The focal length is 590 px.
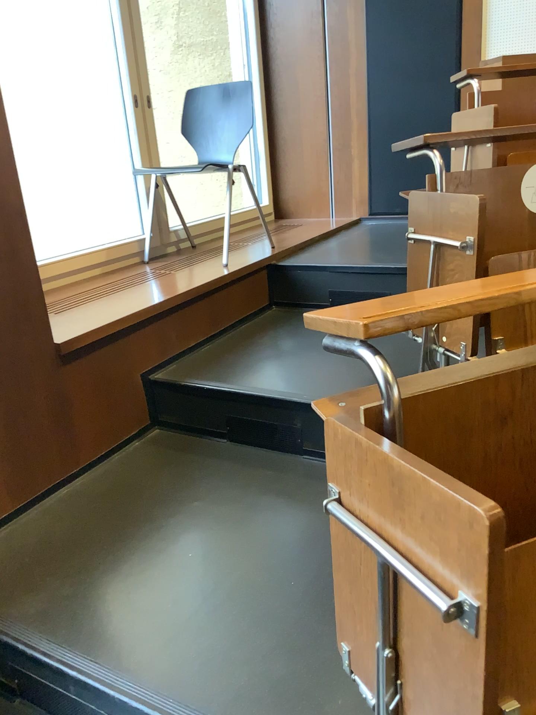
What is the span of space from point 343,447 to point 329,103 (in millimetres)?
3510

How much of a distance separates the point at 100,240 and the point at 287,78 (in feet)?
6.18

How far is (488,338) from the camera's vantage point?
5.28 feet

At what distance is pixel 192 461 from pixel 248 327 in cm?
86

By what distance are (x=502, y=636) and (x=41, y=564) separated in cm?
125

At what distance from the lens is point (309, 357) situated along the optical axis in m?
2.29

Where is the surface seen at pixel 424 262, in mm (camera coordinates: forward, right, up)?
(1558, 413, 228)

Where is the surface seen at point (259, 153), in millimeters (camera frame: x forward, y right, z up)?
(4156, -50, 1369)

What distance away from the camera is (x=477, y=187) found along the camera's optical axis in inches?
66.9

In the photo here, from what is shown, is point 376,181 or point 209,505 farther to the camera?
point 376,181

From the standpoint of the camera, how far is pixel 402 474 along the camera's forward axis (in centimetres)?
66

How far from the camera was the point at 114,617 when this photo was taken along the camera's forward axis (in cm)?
136

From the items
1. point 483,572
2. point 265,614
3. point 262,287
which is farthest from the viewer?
point 262,287

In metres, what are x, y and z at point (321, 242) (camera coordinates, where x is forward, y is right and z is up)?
(3.48, 0.32, 0.62)

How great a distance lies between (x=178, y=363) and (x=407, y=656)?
1.74 m

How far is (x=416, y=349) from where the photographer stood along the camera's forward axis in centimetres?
200

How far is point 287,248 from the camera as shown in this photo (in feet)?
11.1

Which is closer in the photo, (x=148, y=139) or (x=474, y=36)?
(x=148, y=139)

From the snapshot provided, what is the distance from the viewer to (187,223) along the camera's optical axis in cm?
348

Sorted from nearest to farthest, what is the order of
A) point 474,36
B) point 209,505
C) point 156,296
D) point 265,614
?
point 265,614 < point 209,505 < point 156,296 < point 474,36

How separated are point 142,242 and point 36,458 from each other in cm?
149

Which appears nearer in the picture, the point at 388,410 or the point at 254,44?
the point at 388,410

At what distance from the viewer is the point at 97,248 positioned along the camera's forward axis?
2.84 m
